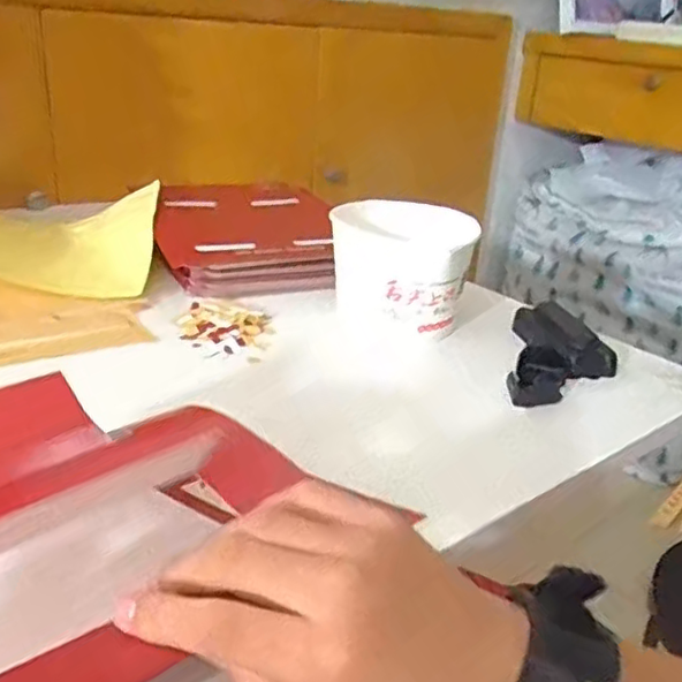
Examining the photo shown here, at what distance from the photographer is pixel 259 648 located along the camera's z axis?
0.218 meters

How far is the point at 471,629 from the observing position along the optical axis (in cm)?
24.3

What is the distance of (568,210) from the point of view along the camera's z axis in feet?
4.560

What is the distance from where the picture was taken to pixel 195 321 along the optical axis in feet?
1.961

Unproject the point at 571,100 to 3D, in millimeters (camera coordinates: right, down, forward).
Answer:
(452, -470, 1393)

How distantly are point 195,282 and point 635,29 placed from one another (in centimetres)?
104.5

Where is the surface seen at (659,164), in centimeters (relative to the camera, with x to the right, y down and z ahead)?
(60.1, -33.4, 134.0)

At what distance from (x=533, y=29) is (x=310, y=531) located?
52.27 inches

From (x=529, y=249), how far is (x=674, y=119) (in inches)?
13.87

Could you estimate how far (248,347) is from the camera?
0.570 m

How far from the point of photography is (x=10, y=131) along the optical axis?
0.893 meters

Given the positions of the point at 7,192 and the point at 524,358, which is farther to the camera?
the point at 7,192

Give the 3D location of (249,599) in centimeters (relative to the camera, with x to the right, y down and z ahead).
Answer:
(-2.9, 8.1, 22.6)

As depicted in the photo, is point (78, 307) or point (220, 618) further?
point (78, 307)

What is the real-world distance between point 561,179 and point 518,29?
0.970 ft

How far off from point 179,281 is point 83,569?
1.303ft

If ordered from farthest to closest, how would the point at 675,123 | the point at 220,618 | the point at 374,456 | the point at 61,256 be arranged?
the point at 675,123 → the point at 61,256 → the point at 374,456 → the point at 220,618

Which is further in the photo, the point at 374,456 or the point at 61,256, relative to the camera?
the point at 61,256

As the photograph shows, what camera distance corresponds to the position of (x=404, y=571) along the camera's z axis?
243mm

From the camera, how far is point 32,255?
67.3 cm

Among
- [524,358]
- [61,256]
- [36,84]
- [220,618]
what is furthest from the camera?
[36,84]

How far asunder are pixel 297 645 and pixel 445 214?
45.6 cm

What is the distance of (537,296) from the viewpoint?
4.764 feet
